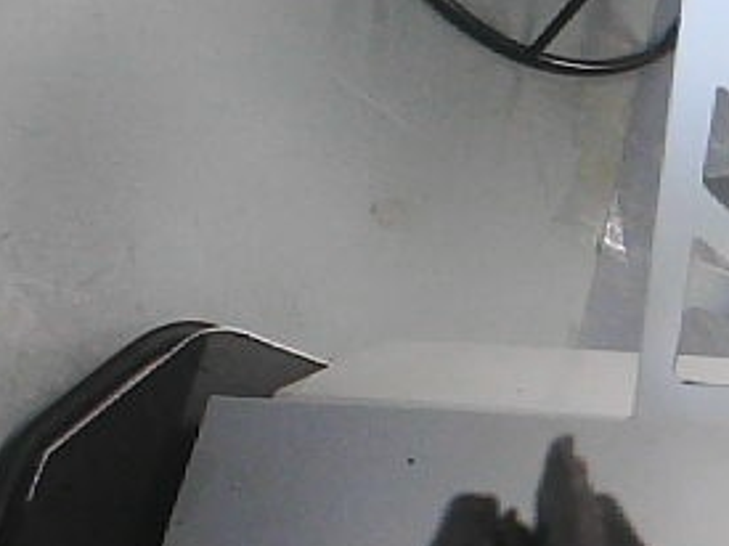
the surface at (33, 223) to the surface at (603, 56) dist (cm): 61.7
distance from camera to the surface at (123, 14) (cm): 112.4
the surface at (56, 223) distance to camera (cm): 105.1
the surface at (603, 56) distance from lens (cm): 135.2
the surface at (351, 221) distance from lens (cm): 117.5
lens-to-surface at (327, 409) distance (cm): 76.5
